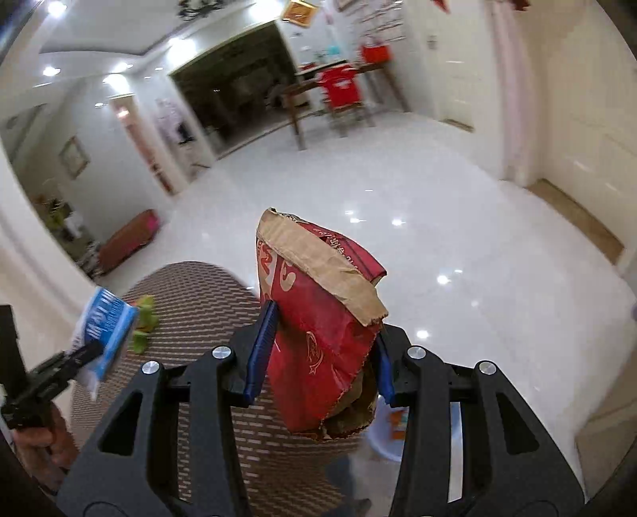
<question>Is the spot at (465, 262) more in the foreground than the spot at (273, 37)? Write 1 for yes and 0 for no.</question>
<answer>1</answer>
<question>please estimate depth for the spot at (223, 108)
In centimeters, please. No need to be exact. Tell me briefly.</question>
<answer>Somewhere near 421 cm.</answer>
<question>Which is nearer to the camera, would you say: the spot at (196, 264) or the spot at (128, 308)? Tell me briefly.</question>
<answer>The spot at (128, 308) is closest.</answer>
<question>In the actual world, the spot at (128, 308) is how far from the spot at (223, 108)? In centimeters, please. No need to be exact. Tell me briefly.</question>
<answer>About 526 cm, straight-line.</answer>
<question>What is the depth value of the spot at (187, 376)? In centimeters, please. No need to be exact. Tell me briefly.</question>
<answer>Estimated at 7 cm.</answer>
<question>Estimate how far from the lens the spot at (198, 94) is. In centimeters, please. No need to be exact. Tell me briefly.</question>
<answer>Maybe 382 cm.</answer>
<question>Please determine how far apart the spot at (273, 37) and the spot at (465, 262) are. In centimeters, please. No need to be exact. Tell me briefly.</question>
<answer>496 cm or so.</answer>
<question>Roughly how far is the spot at (196, 264) from the spot at (198, 94) in the actual scene? In centimeters, please. No need to be exact. Tell me briefly.</question>
<answer>Around 514 cm, point to point.</answer>
